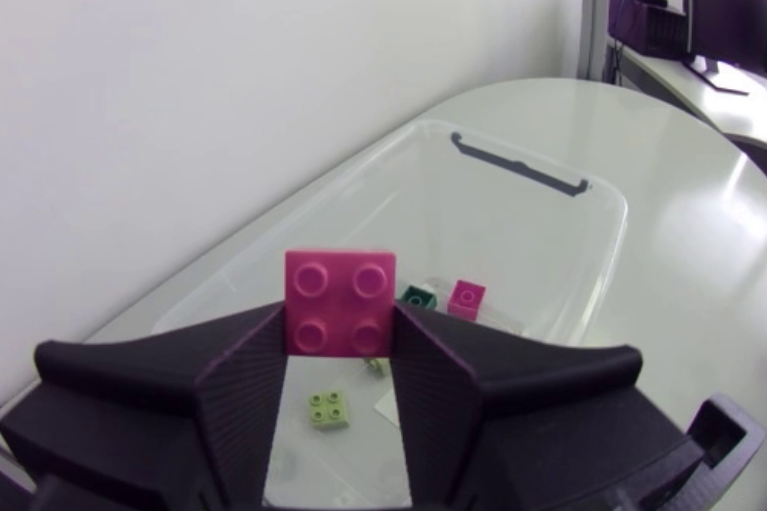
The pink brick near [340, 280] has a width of 0.03 metres.
